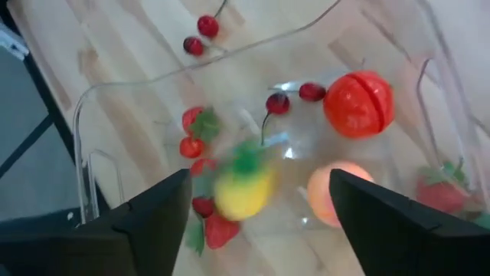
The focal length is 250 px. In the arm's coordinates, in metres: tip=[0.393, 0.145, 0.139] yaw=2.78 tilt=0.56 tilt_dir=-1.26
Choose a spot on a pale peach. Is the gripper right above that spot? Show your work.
Pale peach: pixel (321, 192)
Where the gripper would land: (308, 165)
Error right in the picture ≈ 0.016 m
Error up in the picture ≈ -0.019 m
Picture right, in the arm's axes = (cos(yaw), sin(yaw)) = (cos(2.78), sin(2.78)) = (-0.935, 0.354)
Picture up, in the arm's axes = (-sin(yaw), cos(yaw)) = (-0.354, -0.935)
Move = error right × picture right + error up × picture up = 0.016 × (-0.935, 0.354) + (-0.019) × (-0.354, -0.935) = (-0.008, 0.023) m
New position = tip + move = (0.393, 0.145) + (-0.008, 0.023) = (0.385, 0.168) m
Distance to move = √((-0.008)² + 0.023²) = 0.024 m
Lined up (within 0.02 m)? 0.024 ≥ 0.02, so no
